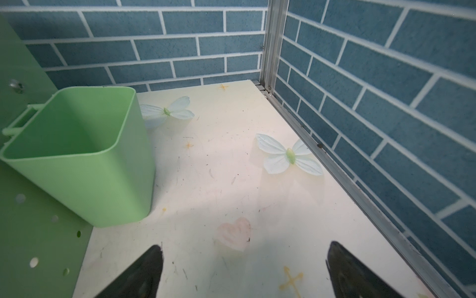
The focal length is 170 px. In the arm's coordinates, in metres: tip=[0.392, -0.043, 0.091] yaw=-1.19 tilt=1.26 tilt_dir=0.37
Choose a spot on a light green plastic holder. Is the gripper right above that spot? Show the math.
Light green plastic holder: at (96, 140)
Where the gripper would land: (237, 285)
Error right in the picture ≈ -0.160 m
Error up in the picture ≈ 0.116 m
Picture right, in the arm's axes = (cos(yaw), sin(yaw)) = (cos(-1.19), sin(-1.19)) = (0.372, -0.928)
Picture up, in the arm's axes = (-sin(yaw), cos(yaw)) = (0.928, 0.372)
Move = error right × picture right + error up × picture up = -0.160 × (0.372, -0.928) + 0.116 × (0.928, 0.372) = (0.048, 0.192) m
Target = tip + move = (0.392, -0.043) + (0.048, 0.192) = (0.440, 0.149) m
Distance to move = √(0.048² + 0.192²) = 0.198 m
Lined up (within 0.02 m)? 0.198 ≥ 0.02, so no
